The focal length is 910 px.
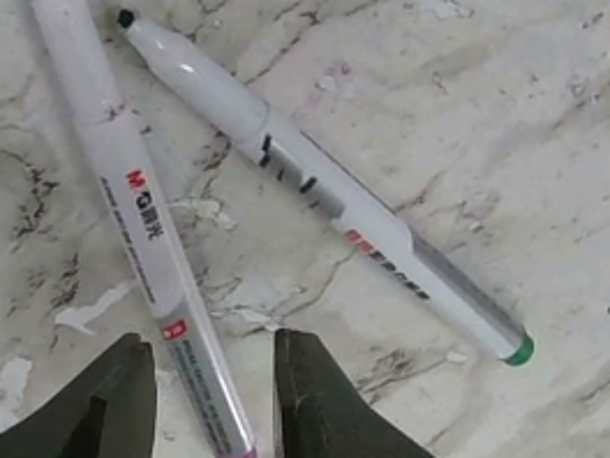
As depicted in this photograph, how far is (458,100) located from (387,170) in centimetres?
1.9

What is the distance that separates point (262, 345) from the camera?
20.1 cm

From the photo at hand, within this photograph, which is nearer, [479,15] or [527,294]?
[479,15]

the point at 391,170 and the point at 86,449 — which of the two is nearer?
the point at 86,449

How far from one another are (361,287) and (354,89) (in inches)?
1.96

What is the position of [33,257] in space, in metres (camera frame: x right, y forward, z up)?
(-0.051, 0.168, -0.005)

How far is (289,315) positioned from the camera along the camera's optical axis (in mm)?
199

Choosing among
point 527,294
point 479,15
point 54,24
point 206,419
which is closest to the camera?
point 54,24

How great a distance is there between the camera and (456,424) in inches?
9.49

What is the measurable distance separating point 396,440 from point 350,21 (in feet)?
0.28

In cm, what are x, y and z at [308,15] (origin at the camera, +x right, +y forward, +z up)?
(0.0, 15.8, 3.7)

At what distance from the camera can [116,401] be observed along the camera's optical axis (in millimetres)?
110

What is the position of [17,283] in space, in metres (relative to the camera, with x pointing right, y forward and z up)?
(-0.055, 0.171, -0.010)

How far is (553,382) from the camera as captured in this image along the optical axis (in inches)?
9.60

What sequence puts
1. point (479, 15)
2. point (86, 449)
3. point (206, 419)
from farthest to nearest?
point (206, 419), point (479, 15), point (86, 449)

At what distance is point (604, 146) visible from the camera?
19.9 cm

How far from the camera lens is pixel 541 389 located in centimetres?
24.4

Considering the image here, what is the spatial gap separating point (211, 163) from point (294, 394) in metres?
0.07

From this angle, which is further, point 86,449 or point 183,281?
point 183,281

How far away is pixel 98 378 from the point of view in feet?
0.39

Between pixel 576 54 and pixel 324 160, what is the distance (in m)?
0.06

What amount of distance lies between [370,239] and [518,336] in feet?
0.18

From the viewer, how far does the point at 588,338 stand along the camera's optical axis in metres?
0.24
